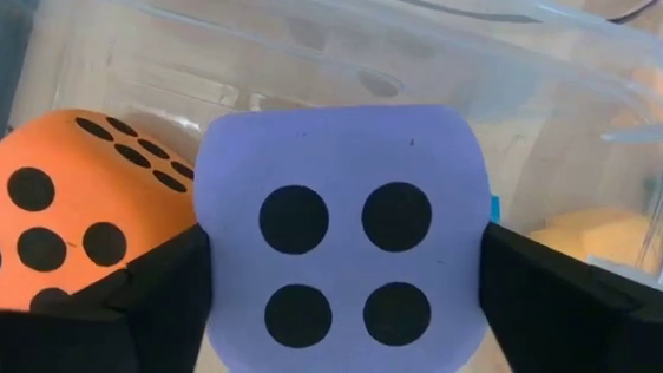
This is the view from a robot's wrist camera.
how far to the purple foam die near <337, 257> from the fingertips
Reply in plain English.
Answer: 0.6 in away.
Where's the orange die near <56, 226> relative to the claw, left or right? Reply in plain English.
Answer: Left!
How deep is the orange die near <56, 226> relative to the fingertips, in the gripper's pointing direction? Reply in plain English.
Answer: 1.0 in in the pointing direction.
